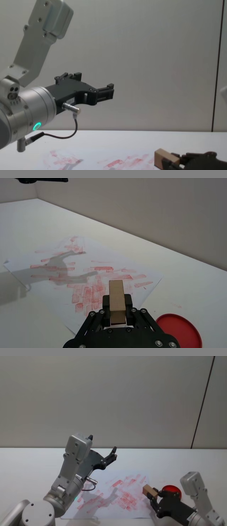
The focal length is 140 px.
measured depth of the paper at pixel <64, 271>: 29.8 centimetres.
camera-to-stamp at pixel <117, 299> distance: 15.5 centimetres.
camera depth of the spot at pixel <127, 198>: 44.1 centimetres.
